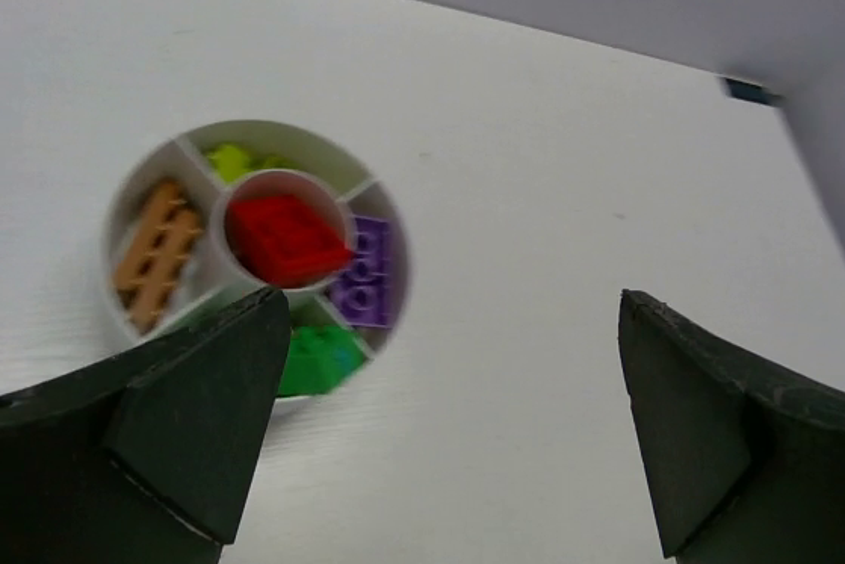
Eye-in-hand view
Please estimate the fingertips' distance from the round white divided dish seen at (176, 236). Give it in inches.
Distance is 8 inches.
